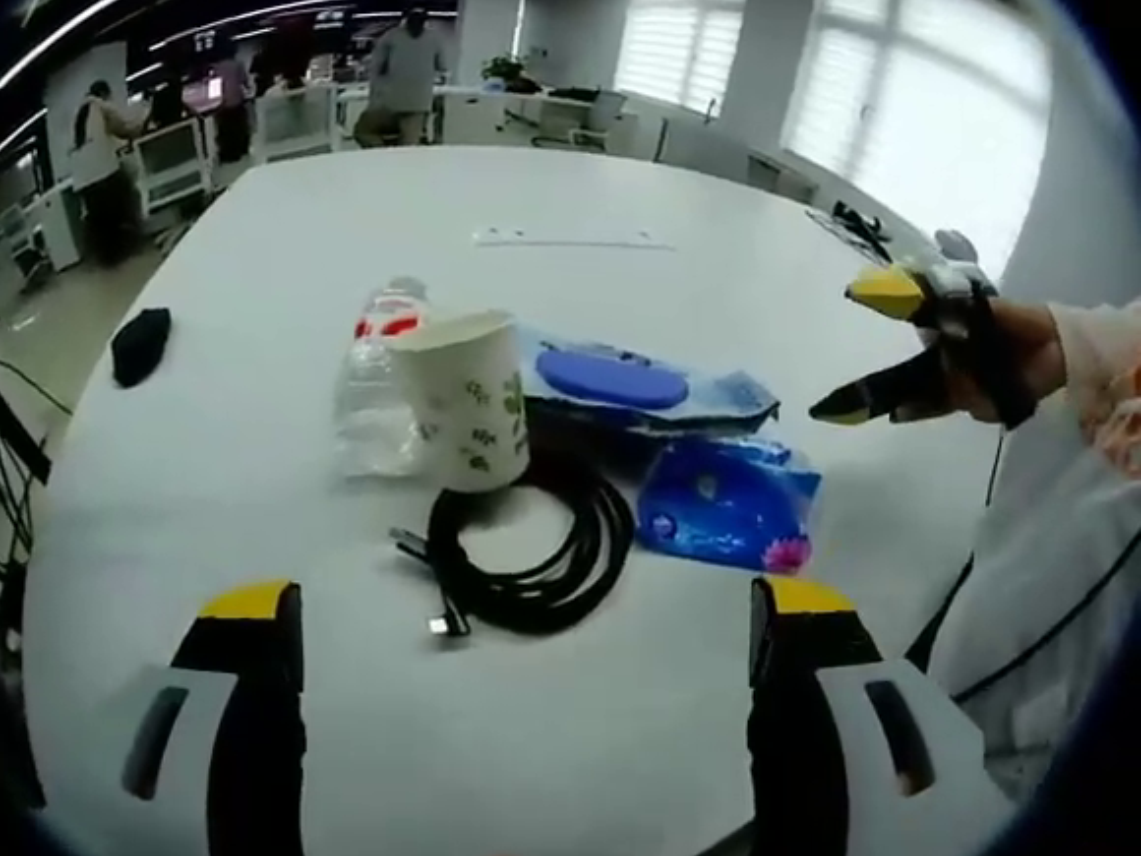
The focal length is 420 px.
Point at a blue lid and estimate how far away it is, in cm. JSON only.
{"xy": [642, 386], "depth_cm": 26.7}
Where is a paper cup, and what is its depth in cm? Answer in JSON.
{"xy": [467, 400], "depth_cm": 18.9}
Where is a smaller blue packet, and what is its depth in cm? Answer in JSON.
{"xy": [728, 504], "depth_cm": 24.5}
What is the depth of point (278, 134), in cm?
163.7
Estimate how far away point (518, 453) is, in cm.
21.5
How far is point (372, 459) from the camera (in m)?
0.236
